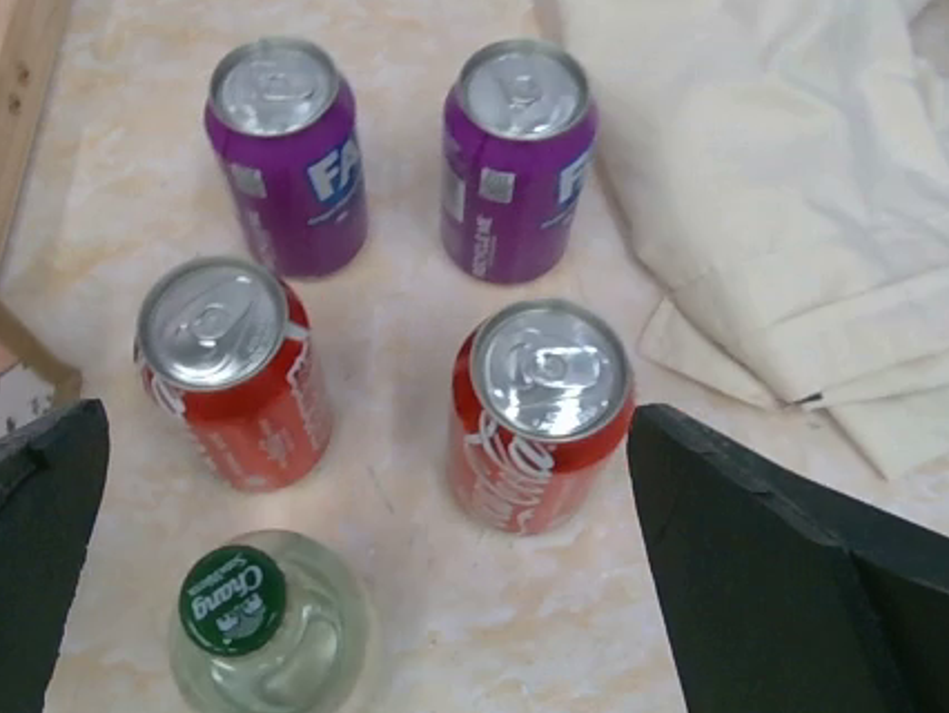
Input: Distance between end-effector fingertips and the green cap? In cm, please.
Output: 8.8
